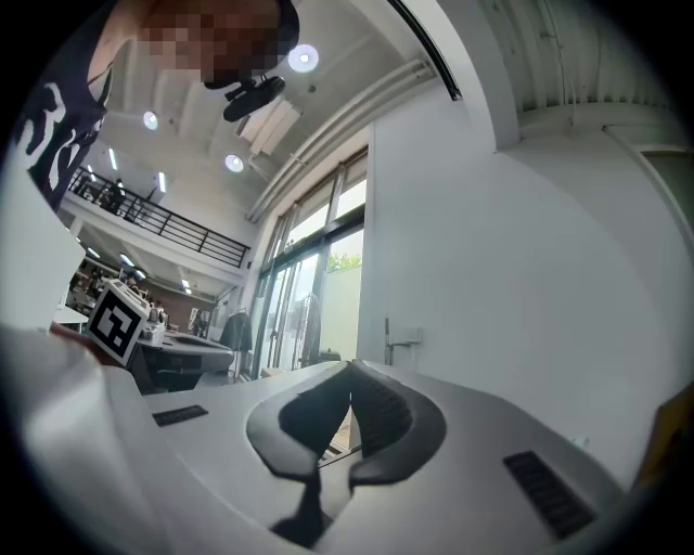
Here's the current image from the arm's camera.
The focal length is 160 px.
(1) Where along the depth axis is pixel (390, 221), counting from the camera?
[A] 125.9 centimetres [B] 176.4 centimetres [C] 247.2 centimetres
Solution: A
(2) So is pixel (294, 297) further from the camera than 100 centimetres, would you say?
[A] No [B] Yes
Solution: B
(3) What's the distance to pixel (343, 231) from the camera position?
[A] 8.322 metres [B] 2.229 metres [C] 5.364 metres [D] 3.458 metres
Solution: B
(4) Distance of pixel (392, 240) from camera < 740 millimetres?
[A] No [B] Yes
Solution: A
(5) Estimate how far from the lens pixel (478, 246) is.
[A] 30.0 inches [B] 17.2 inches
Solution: A
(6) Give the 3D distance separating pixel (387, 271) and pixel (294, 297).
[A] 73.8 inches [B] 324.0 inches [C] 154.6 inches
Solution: A
